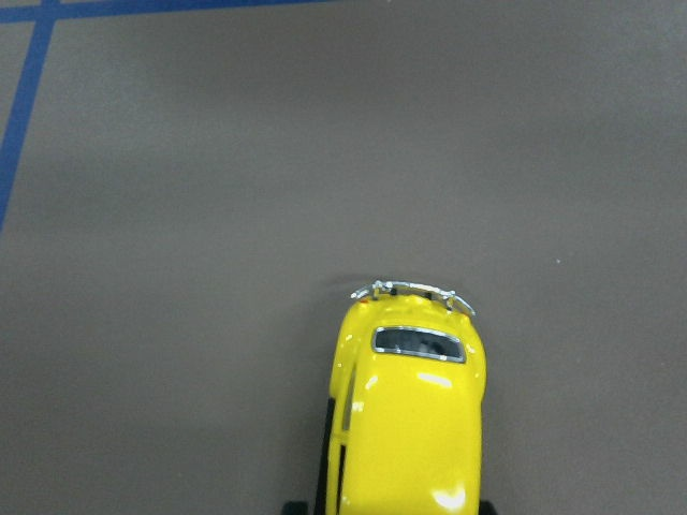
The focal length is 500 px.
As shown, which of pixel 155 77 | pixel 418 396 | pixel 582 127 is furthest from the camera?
pixel 155 77

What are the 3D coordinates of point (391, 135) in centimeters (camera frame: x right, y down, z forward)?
(2.1, -5.4, 22.3)

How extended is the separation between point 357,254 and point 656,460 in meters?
0.128

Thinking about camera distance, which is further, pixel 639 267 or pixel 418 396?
pixel 639 267

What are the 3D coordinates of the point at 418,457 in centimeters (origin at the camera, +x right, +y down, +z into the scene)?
(2.1, 5.6, 13.8)

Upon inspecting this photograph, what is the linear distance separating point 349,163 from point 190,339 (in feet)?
0.330

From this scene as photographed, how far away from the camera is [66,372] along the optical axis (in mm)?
198

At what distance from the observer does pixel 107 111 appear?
24.3cm

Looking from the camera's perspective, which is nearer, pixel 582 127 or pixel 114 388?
pixel 114 388

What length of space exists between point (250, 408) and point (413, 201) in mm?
107

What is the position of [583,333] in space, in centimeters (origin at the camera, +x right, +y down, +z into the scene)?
(9.0, 2.9, 18.5)

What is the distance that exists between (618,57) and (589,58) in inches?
0.51

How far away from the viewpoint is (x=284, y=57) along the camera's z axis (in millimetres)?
245

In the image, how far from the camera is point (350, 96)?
23.3 cm

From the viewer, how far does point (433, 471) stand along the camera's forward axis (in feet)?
0.447

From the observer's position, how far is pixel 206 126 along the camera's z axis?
0.235 metres

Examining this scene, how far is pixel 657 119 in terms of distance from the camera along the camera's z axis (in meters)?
0.214

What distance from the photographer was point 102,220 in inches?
8.71

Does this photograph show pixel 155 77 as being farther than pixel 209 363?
Yes

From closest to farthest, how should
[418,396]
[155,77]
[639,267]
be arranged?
1. [418,396]
2. [639,267]
3. [155,77]

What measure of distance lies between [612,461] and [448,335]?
7.7 centimetres

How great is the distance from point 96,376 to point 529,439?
166 millimetres

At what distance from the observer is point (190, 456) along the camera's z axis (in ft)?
0.600
